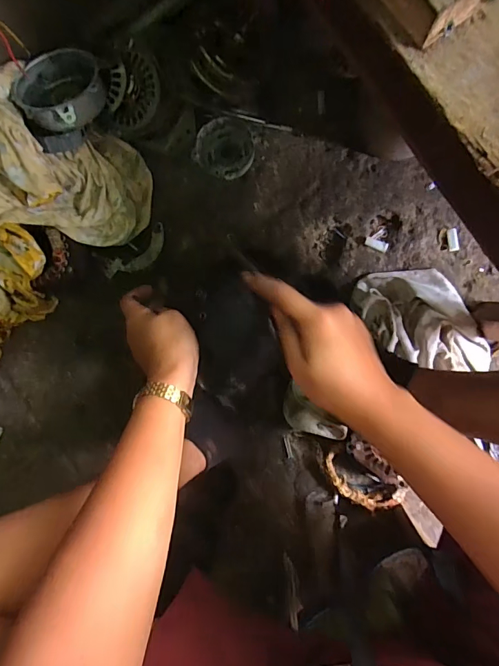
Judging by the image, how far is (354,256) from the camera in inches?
24.00

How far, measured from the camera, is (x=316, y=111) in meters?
0.591

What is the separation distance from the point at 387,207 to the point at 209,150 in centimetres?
27.5

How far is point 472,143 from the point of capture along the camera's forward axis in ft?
0.901

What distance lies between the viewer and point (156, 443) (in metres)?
0.327

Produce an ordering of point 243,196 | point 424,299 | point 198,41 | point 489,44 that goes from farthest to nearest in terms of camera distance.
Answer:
point 243,196, point 424,299, point 198,41, point 489,44

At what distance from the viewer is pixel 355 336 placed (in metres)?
0.335

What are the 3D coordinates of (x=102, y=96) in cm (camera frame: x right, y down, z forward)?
(-16.8, -27.0, 47.0)

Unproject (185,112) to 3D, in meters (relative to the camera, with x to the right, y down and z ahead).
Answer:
(-0.086, -0.299, 0.555)

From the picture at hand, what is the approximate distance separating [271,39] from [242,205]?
21.7cm

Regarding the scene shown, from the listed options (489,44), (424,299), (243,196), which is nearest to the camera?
(489,44)

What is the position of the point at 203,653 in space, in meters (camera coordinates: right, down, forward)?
(-0.039, 0.275, 0.352)

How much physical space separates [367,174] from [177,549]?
60.6 cm

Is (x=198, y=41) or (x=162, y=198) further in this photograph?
(x=162, y=198)

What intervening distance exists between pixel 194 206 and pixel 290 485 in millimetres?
453

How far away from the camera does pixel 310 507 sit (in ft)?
2.075

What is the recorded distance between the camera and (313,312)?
0.326 meters

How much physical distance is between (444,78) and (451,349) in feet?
1.229

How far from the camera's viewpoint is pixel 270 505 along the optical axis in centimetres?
64.2

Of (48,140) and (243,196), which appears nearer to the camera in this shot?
(48,140)

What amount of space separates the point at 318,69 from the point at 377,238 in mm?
248

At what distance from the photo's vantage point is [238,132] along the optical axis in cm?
60.2
